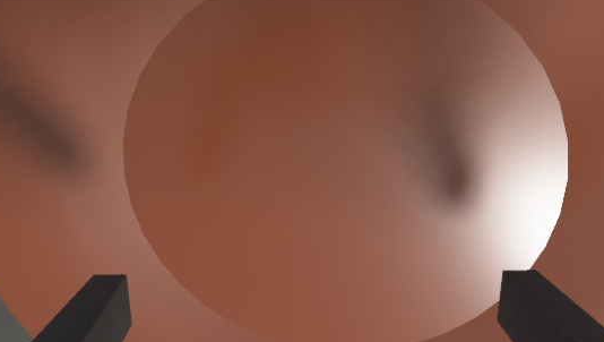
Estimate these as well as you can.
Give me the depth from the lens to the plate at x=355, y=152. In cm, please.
14.4cm
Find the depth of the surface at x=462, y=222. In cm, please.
15.0cm
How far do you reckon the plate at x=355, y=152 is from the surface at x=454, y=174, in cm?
2.8cm
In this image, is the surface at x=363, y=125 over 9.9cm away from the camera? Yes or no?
yes
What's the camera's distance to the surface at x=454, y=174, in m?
0.144m
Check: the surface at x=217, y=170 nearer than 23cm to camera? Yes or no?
yes
